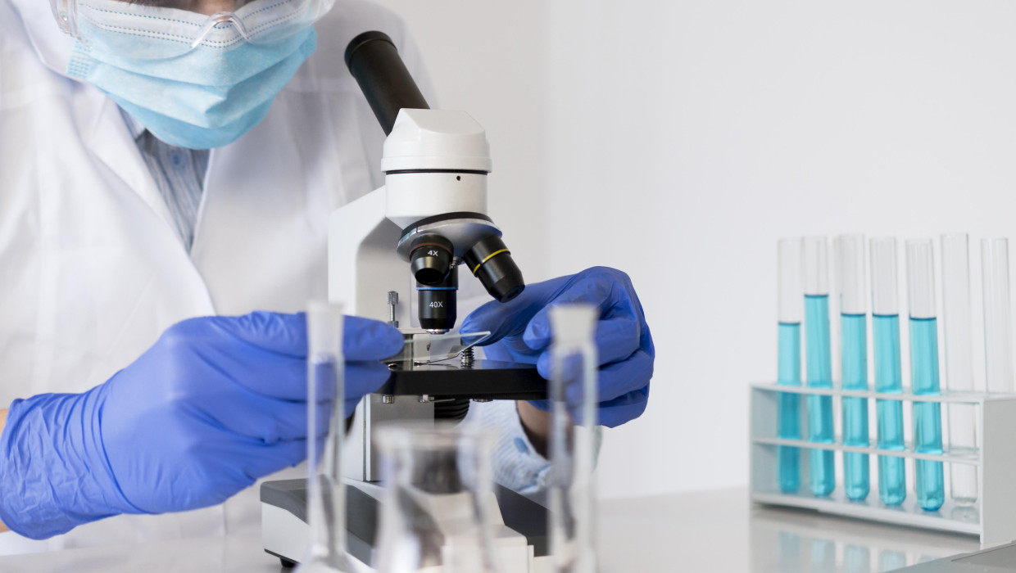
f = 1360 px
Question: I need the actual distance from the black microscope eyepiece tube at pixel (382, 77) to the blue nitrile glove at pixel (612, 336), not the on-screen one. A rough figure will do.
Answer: 193 mm.

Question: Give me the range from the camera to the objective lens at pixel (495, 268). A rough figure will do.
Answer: 650 mm.

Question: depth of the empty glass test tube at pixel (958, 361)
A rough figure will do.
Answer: 833 mm.

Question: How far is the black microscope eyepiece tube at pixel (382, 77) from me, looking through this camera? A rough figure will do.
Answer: 758 mm.

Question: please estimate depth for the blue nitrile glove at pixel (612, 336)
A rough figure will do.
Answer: 736 mm.

